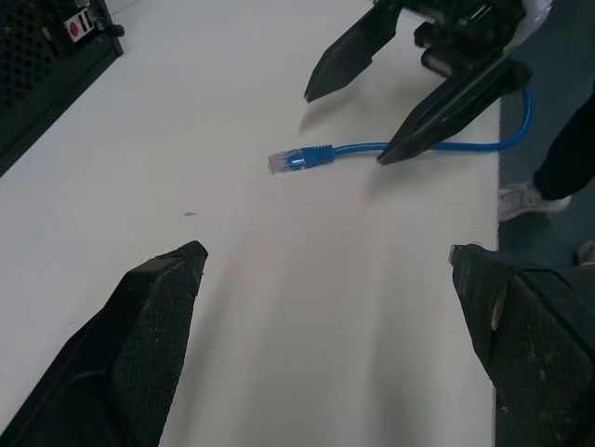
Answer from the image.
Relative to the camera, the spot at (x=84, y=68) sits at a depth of 11.6 in.
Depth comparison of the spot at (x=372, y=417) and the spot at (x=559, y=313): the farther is the spot at (x=372, y=417).
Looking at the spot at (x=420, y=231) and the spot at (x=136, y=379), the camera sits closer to the spot at (x=136, y=379).
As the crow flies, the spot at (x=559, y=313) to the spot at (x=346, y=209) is 6.0 in.
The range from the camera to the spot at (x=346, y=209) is 8.3 in.
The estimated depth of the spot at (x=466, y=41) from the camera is 7.6 in.
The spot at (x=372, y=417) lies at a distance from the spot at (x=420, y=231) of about 3.9 in.
